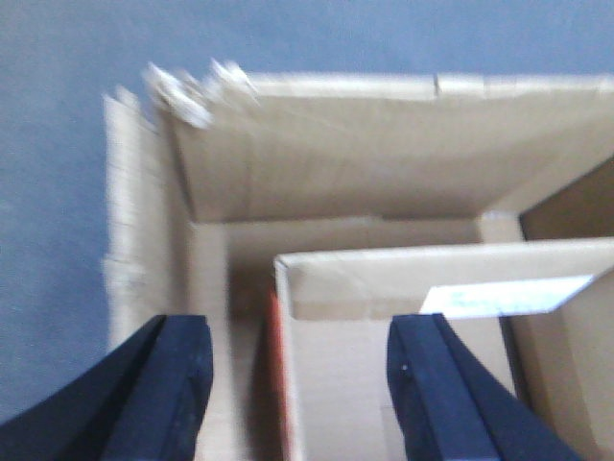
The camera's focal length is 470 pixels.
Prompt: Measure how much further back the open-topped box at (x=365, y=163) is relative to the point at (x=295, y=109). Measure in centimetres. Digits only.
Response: 6.0

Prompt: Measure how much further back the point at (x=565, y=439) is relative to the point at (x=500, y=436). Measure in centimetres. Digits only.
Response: 26.7

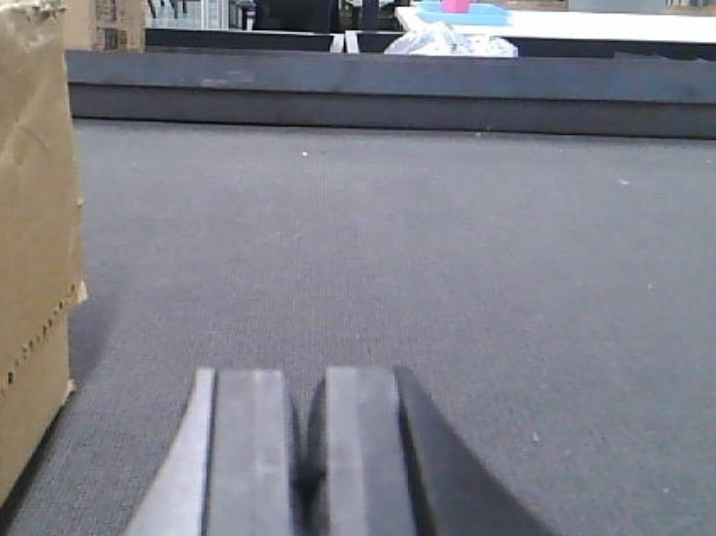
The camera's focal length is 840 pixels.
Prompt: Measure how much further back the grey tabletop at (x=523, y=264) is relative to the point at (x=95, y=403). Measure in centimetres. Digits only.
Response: 19.1

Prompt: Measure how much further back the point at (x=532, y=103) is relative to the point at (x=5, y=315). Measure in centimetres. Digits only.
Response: 72.3

